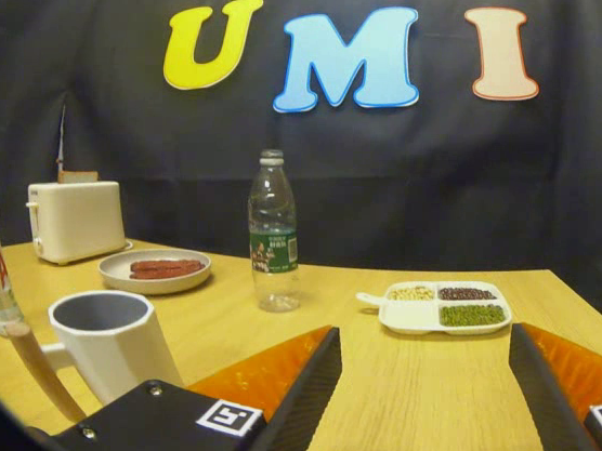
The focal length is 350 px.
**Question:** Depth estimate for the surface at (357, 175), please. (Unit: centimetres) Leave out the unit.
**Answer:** 77.5

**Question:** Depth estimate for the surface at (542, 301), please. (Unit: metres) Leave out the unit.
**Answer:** 0.396

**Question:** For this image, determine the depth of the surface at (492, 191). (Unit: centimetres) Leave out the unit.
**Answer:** 67.6

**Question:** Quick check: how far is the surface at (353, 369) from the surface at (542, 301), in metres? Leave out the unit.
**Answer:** 0.295

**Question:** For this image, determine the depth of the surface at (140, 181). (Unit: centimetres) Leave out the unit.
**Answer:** 96.8

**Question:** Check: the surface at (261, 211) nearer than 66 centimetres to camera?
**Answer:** yes

